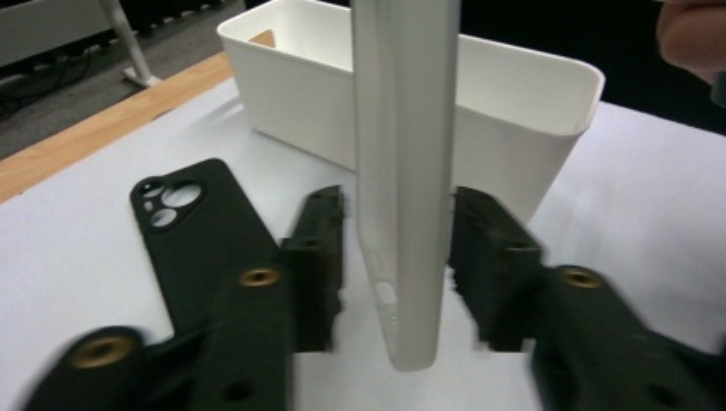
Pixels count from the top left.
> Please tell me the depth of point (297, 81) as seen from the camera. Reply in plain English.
From the viewpoint of this photo, point (297, 81) is 0.276 metres away.
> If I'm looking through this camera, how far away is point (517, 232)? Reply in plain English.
In camera coordinates, point (517, 232) has a depth of 0.082 metres.
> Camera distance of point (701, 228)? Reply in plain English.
Point (701, 228) has a depth from the camera of 0.281 metres.
